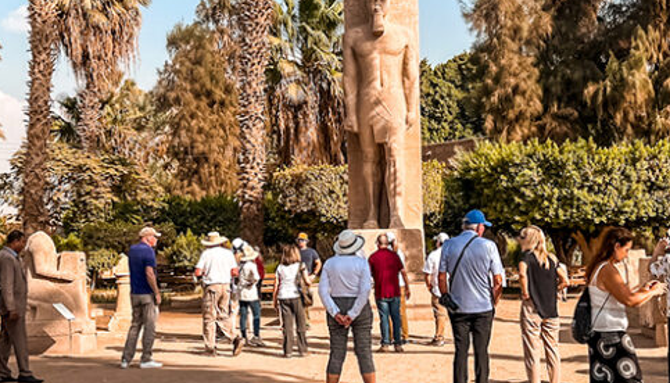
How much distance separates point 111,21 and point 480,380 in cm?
2473

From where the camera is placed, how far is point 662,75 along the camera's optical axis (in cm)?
3033

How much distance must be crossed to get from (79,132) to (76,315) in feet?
54.3

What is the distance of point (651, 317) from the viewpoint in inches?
488

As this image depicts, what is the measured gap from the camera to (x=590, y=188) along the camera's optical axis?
21.3 metres

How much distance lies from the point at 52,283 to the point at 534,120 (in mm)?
21301

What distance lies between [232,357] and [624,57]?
23.4 metres

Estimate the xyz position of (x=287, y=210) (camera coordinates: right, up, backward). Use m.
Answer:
(-1.19, -0.47, -23.80)

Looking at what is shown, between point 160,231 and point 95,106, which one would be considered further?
point 95,106

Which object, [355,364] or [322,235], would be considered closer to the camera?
[355,364]

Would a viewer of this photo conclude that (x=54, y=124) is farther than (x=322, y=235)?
Yes

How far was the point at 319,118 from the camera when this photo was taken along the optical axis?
2940 centimetres

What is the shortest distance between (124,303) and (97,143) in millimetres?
14465

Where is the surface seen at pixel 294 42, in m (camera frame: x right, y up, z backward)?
(-1.27, 4.78, -29.33)

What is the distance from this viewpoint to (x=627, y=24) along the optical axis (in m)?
31.2

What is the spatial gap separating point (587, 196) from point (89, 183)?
1241 cm

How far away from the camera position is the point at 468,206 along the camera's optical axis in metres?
24.0

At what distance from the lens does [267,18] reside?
2184 cm

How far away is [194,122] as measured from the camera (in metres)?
37.5

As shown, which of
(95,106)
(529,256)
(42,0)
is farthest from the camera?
(95,106)

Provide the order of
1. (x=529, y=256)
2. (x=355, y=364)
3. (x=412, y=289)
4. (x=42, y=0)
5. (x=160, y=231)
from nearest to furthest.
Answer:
(x=529, y=256) < (x=355, y=364) < (x=412, y=289) < (x=42, y=0) < (x=160, y=231)

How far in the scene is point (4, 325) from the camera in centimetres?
994

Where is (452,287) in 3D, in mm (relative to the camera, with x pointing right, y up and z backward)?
(1003, -813, -7788)
